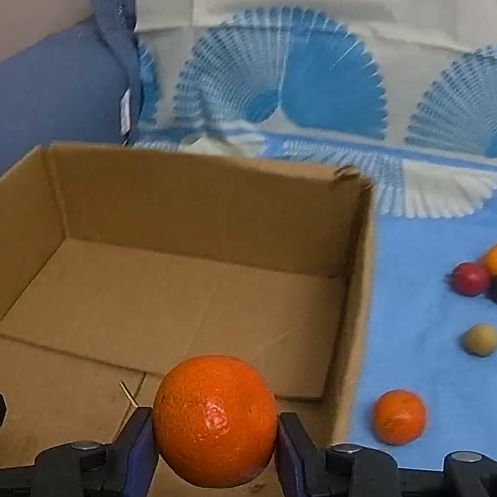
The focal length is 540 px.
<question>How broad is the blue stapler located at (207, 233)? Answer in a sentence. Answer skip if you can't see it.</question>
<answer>skip</answer>
<question>Locate a large orange mandarin with one point. Answer skip if you can't see it.</question>
<answer>(214, 421)</answer>
